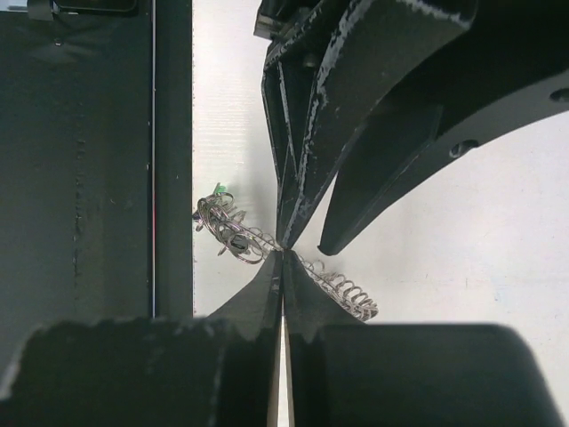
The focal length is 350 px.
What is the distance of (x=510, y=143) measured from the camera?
14.20 inches

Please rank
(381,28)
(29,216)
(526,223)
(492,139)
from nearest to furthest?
(381,28) → (492,139) → (29,216) → (526,223)

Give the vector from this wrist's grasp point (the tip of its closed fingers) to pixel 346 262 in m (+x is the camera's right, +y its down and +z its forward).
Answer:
(0.059, 0.025, 0.181)

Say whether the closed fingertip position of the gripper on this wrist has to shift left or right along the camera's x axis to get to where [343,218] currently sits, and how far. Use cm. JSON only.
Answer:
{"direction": "right", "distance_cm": 2.8}

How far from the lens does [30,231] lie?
293 millimetres

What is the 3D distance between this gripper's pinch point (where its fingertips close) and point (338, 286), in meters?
0.183

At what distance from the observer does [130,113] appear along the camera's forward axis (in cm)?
31.2

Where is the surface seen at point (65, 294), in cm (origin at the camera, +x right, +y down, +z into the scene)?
(-18.8, 6.5, 29.3)

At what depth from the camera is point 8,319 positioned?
0.285 m

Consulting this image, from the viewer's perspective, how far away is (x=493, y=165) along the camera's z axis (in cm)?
35.6

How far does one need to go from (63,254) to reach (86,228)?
29 millimetres

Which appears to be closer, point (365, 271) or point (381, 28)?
point (381, 28)

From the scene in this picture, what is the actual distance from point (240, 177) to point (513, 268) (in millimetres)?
291

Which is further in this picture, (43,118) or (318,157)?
(43,118)

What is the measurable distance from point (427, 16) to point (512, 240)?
1.170 feet

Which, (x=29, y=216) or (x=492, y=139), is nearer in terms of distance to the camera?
(x=492, y=139)

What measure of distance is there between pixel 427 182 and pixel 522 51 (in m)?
0.271

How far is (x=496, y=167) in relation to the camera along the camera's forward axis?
357 millimetres

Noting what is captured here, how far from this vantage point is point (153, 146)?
31.5 cm

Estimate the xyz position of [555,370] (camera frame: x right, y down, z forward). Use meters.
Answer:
(0.275, 0.155, 0.351)

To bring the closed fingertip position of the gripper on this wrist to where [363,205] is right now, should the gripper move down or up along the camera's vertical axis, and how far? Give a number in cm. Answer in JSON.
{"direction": "up", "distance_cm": 2.3}

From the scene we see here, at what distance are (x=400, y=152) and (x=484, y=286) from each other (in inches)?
11.34

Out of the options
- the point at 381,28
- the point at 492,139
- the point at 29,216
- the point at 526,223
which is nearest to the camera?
the point at 381,28

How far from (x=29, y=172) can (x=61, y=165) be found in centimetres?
2.6

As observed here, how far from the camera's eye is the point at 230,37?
33.1 cm

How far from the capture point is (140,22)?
318 millimetres

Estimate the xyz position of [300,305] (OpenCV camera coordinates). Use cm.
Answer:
(0.4, 2.2, 8.8)
